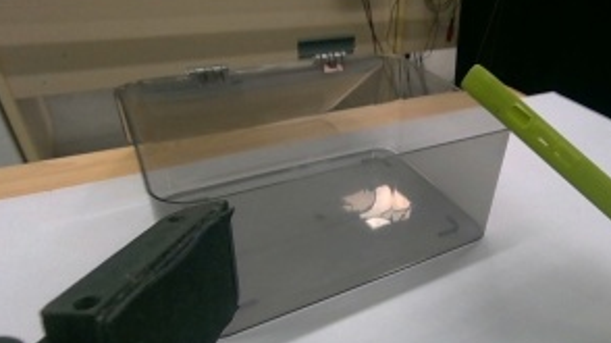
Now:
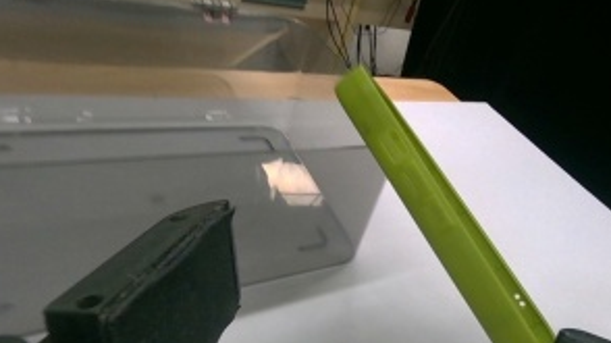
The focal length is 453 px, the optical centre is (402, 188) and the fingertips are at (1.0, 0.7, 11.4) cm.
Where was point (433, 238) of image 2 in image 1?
[572, 177]
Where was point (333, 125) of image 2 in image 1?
[439, 133]
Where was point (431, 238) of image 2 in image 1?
[571, 178]
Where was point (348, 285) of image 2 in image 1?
[487, 256]
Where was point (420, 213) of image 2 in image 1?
[553, 157]
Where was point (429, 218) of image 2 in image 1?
[561, 160]
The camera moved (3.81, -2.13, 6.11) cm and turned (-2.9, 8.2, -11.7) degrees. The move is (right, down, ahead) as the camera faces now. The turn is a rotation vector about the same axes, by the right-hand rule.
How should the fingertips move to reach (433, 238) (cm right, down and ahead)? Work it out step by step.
Same point in image 1: (572, 177)
Lens distortion: small
With the camera's turn undone = (572, 177) rotated by (2.9, -8.2, 11.7) degrees = (503, 182)
Shift in x = 503 - 433 = 70 px
Pixels from centre = 503 - 402 = 101 px
Depth = (focal length * move right - pixels from centre * move ahead) / shift = (453 * 3.81 - 101 * 6.11) / 70 = (1725.93 - 617.11) / 70 = 1108.82 / 70 = 15.8 cm
Right of the camera = (x - centre x) * depth / focal length = (433 - 402) * 15.8 / 453 = 1.1 cm
Down from the camera = (y - centre y) * depth / focal length = (238 - 188) * 15.8 / 453 = 1.7 cm
Offset = (right, down, depth) - fingertips = (1.1, 1.7, 15.8) - (1.0, 0.7, 11.4) = (0.1, 1.0, 4.4) cm
Would the fingertips close on that exact spot? no
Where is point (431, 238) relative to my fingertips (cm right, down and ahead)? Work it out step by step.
Same point in image 1: (571, 178)
Lens distortion: small
With the camera's turn undone = (571, 178) rotated by (2.9, -8.2, 11.7) degrees = (502, 183)
Shift in x = 502 - 431 = 71 px
Pixels from centre = 502 - 402 = 100 px
Depth = (focal length * move right - pixels from centre * move ahead) / shift = (453 * 3.81 - 100 * 6.11) / 71 = (1725.93 - 611) / 71 = 1114.93 / 71 = 15.7 cm
Right of the camera = (x - centre x) * depth / focal length = (431 - 402) * 15.7 / 453 = 1.0 cm
Down from the camera = (y - centre y) * depth / focal length = (238 - 188) * 15.7 / 453 = 1.7 cm
Offset = (right, down, depth) - fingertips = (1.0, 1.7, 15.7) - (1.0, 0.7, 11.4) = (0.0, 1.0, 4.3) cm
Would the fingertips close on that exact spot? no
